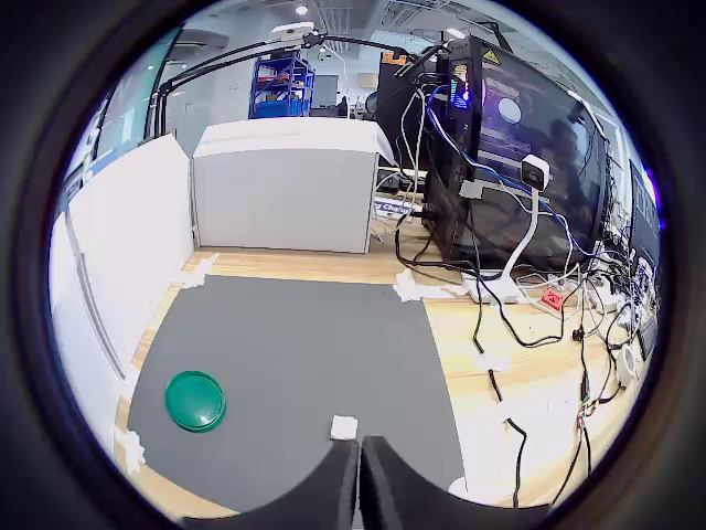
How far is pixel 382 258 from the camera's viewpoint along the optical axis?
1.814ft

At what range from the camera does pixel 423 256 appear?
0.566 metres

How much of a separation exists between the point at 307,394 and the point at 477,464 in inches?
8.04

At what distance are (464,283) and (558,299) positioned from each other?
21.8 cm

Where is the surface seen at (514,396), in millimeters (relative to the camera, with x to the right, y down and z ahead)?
(195, 152, 301)

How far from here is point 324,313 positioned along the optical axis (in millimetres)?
419

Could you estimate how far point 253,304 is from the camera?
422mm

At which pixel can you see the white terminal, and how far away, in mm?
(345, 427), 265 mm

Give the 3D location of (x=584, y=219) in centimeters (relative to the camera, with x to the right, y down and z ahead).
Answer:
(52.1, -12.5, 48.1)

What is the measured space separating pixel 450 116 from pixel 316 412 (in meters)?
0.510

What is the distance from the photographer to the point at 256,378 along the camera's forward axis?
315 millimetres

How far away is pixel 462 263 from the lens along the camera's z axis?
1.737 feet

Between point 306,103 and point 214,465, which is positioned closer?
point 214,465

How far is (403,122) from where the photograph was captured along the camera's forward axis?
0.540 m

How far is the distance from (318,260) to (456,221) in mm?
243

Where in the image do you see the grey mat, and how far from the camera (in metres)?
[299,342], 0.369 metres

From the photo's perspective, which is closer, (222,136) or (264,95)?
(222,136)

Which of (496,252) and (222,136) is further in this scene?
(496,252)

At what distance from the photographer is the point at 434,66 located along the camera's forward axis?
0.471 metres

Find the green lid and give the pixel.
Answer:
(195, 400)
